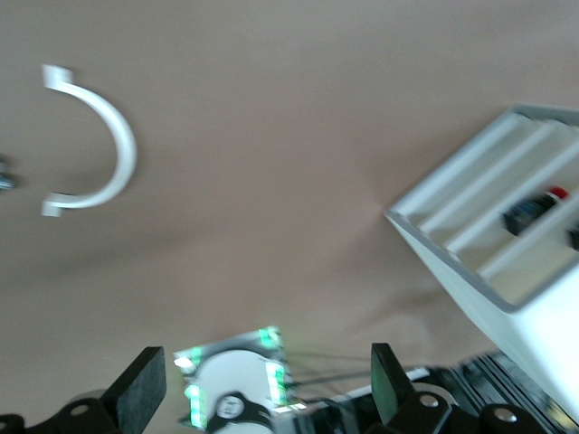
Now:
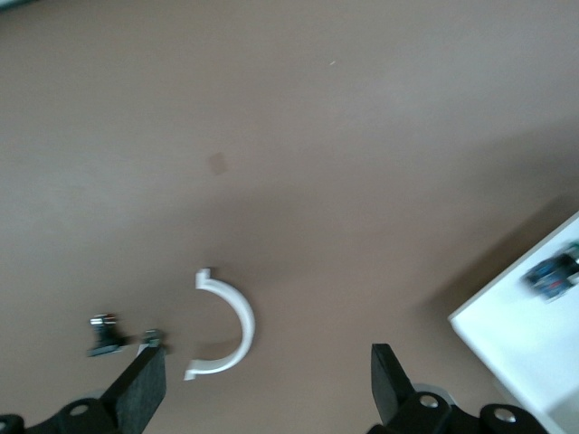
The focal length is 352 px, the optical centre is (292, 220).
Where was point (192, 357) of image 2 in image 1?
[51, 190]
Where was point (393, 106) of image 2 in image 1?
out of view
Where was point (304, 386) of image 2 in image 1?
[193, 227]
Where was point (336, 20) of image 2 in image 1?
out of view
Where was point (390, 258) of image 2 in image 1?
[294, 78]
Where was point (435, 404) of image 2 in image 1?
on the gripper
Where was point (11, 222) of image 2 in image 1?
out of view
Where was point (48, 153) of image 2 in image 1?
out of view
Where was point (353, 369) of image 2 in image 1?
[247, 207]
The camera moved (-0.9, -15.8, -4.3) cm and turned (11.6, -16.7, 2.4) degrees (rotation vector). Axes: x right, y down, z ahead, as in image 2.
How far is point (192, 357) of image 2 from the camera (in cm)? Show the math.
In image 1: (51, 190)
Lens distortion: small
Corrected for the turn = (51, 190) rotated by (-11.6, 16.7, -2.4) degrees = (179, 268)
Disparity in y = 268 - 357 = -89 px
Pixels from centre = 268 - 220 = 48 px
Depth = (focal length * move down - pixels from centre * move ahead) / disparity = (352 * (-15.8) - 48 * (-4.3)) / (-89) = (-5561.6 - (-206.4)) / (-89) = -5355.2 / (-89) = 60.2 cm
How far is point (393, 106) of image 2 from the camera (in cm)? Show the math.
In image 1: out of view, so can't triangulate
Depth by eye: about 48.9 cm
